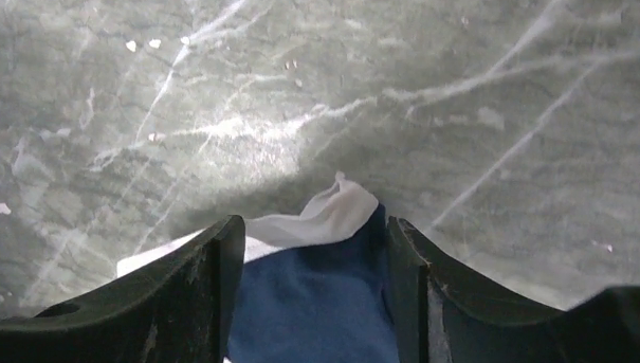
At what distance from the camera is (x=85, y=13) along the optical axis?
0.575 feet

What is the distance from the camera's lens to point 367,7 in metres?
0.140

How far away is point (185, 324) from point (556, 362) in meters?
0.071

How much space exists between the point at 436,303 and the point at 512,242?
8.4 cm

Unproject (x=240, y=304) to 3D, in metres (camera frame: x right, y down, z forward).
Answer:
(-0.032, 0.049, 0.187)

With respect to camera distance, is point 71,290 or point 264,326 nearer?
point 264,326

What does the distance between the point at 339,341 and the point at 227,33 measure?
0.121 m

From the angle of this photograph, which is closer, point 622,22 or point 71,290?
point 622,22

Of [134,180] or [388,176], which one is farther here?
[134,180]

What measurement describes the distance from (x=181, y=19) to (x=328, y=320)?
123mm

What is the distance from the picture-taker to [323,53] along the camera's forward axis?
15.0 centimetres

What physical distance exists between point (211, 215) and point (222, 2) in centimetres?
8.3

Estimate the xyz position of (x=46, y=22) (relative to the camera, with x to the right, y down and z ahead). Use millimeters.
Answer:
(-109, -63, 183)

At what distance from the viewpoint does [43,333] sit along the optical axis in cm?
4.8

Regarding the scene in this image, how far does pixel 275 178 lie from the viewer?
0.565ft

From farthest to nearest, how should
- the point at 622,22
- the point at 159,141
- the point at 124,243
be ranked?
the point at 124,243
the point at 159,141
the point at 622,22

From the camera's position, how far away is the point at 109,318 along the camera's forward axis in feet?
0.235

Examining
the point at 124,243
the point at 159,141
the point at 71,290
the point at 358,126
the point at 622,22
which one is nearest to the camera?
the point at 622,22

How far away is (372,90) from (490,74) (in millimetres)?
36

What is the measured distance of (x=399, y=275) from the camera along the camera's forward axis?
114 millimetres

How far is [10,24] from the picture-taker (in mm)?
190

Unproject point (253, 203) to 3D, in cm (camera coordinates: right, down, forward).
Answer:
(-2.6, 0.9, 18.0)

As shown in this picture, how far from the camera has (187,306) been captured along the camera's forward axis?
0.308 ft
